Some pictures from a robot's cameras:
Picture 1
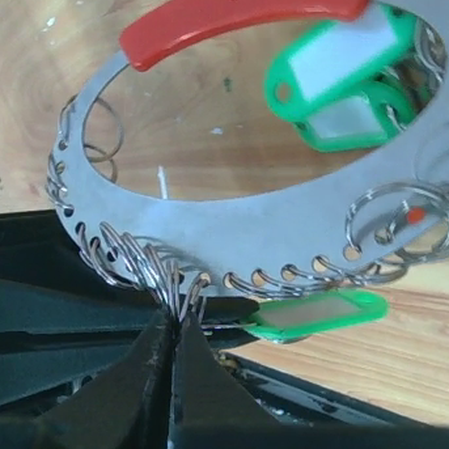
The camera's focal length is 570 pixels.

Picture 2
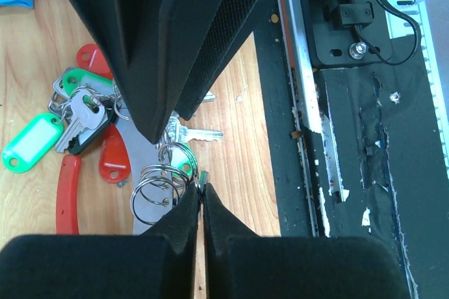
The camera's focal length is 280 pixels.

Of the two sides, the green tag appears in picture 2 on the left.
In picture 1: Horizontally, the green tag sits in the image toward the right.
